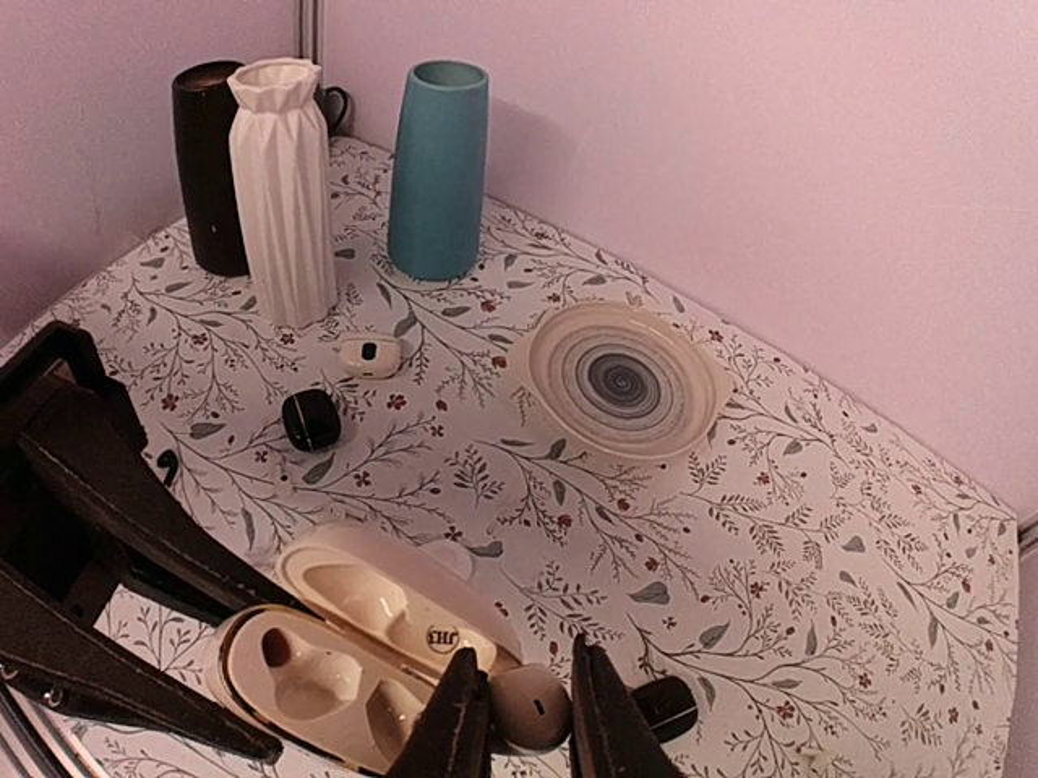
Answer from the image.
Operator: Which is at a greater distance from the camera, the teal vase located at <441, 133> or the white vase located at <279, 133>? Answer in a sentence.
Robot: The teal vase is deeper.
Operator: How broad is the spiral-patterned plate? A rough figure will do. Tell me briefly.
Robot: About 18 centimetres, judging by the image.
